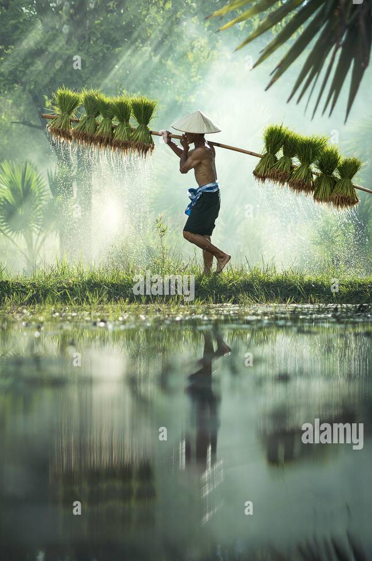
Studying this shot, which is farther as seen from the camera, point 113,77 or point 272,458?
point 113,77

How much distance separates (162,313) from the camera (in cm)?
1082

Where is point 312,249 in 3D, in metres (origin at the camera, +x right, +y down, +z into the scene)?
(3.97, -0.96, 26.83)

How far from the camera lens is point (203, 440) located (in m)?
3.83

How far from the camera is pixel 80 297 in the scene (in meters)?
12.7

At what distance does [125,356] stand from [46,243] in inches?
1029

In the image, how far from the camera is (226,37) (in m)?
30.6

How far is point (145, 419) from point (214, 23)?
27.6m

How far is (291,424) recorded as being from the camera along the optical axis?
13.7 ft

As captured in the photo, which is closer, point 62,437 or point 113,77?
point 62,437

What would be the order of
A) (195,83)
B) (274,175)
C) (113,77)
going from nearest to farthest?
(274,175)
(113,77)
(195,83)

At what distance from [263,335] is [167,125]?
2331 cm

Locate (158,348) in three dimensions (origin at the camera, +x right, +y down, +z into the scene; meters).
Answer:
(-0.24, 0.60, 7.36)

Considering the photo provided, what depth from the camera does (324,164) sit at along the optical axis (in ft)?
37.2

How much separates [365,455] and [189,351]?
12.0 ft

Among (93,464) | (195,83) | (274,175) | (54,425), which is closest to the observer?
(93,464)

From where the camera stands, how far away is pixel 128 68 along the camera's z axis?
2609 cm

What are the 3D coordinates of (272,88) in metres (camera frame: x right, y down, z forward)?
(3.14, -7.00, 31.30)

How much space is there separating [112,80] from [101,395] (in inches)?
843

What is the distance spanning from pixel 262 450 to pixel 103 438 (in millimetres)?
746

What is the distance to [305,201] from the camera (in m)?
22.5

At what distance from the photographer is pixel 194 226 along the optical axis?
12.3m

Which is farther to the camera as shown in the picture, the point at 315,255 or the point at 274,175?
the point at 315,255
